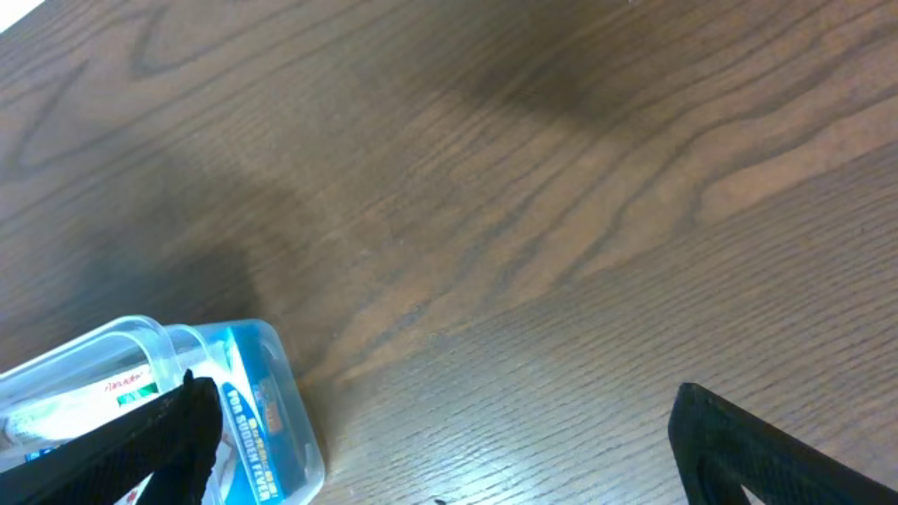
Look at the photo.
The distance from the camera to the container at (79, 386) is 21.9 centimeters.
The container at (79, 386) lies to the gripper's left.
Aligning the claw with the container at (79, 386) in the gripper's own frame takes 17.8 centimeters left and 8.0 centimeters down.
